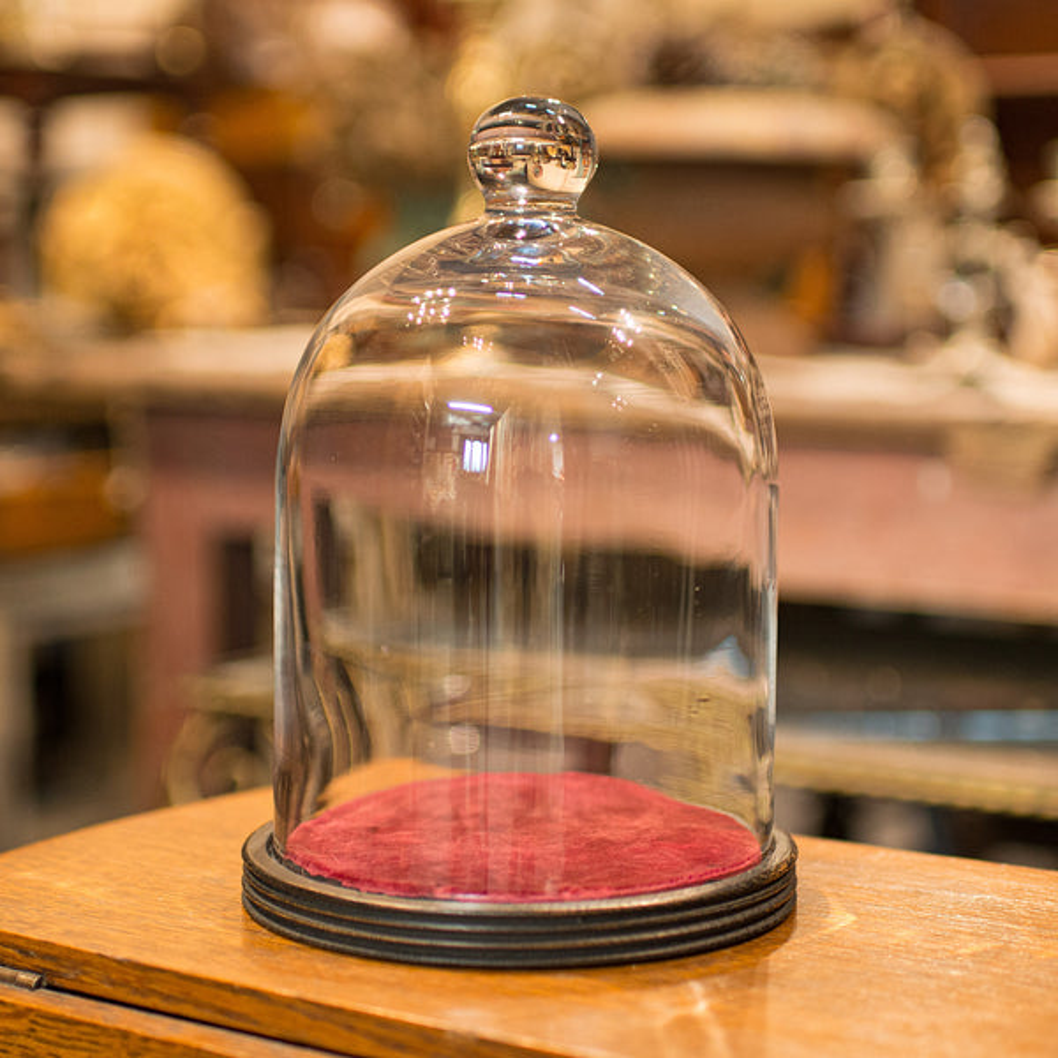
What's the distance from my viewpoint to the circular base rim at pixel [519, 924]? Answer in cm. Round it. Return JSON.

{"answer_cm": 89}

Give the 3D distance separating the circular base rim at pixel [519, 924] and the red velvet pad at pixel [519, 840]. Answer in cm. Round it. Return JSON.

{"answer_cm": 6}

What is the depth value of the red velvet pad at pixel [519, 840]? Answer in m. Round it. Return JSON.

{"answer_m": 0.95}

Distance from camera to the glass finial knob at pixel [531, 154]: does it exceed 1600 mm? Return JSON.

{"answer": false}

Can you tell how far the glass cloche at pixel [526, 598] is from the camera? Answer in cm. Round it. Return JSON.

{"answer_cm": 104}

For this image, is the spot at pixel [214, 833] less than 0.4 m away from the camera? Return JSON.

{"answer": false}

